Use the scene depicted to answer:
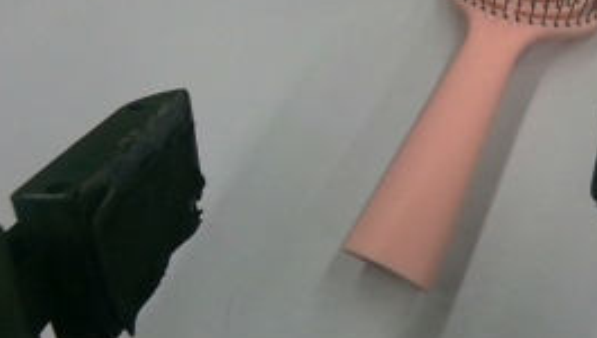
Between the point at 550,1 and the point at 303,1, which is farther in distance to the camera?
the point at 303,1

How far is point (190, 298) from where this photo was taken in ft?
0.617

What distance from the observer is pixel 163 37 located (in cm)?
24.7

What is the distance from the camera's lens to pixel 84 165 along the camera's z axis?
0.076m

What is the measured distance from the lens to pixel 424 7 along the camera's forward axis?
214 millimetres

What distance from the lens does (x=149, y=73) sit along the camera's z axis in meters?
0.239

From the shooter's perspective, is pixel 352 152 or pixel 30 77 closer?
pixel 352 152

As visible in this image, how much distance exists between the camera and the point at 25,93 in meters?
0.253

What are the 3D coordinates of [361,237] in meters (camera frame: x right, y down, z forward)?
(0.020, 0.021, 0.152)

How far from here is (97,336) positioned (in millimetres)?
77

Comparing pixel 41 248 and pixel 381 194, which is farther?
pixel 381 194

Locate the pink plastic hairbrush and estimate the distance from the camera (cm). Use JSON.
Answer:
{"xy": [501, 68], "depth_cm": 16.9}

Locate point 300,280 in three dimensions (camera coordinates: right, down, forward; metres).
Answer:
(0.002, 0.040, 0.180)

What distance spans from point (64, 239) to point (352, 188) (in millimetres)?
128

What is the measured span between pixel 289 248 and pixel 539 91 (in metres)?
0.116

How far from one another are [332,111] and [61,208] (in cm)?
14.5

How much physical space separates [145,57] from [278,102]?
76mm

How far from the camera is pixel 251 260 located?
18.8 cm
